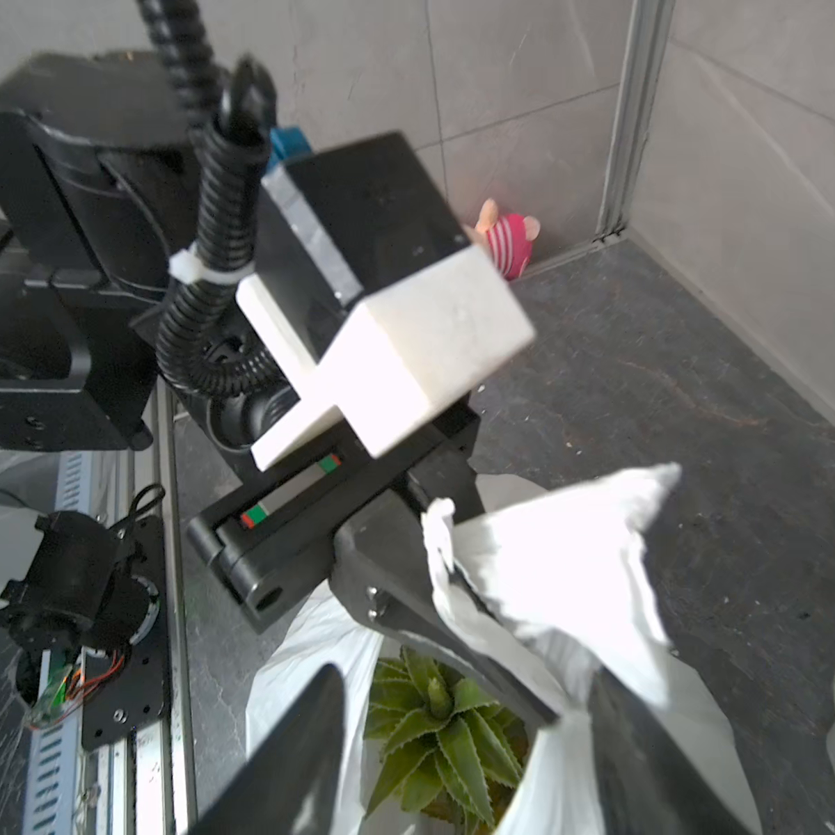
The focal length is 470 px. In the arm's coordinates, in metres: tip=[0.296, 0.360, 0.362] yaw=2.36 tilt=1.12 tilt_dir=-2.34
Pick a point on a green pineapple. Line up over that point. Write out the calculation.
Green pineapple: pixel (454, 740)
Going straight down, the gripper lands at: (490, 758)
Gap right in the picture ≈ -0.018 m
Gap up in the picture ≈ 0.007 m
Picture right, in the arm's axes = (cos(yaw), sin(yaw)) = (cos(2.36), sin(2.36)) = (-0.710, 0.704)
Picture up, in the arm's axes = (-sin(yaw), cos(yaw)) = (-0.704, -0.710)
Move = gap right × picture right + gap up × picture up = -0.018 × (-0.710, 0.704) + 0.007 × (-0.704, -0.710) = (0.008, -0.018) m
Target = tip + move = (0.296, 0.360) + (0.008, -0.018) = (0.304, 0.342) m
Length of the move = √(0.008² + (-0.018)²) = 0.01970 m
Lined up already (within 0.02 m)? 0.01970 < 0.02, so yes
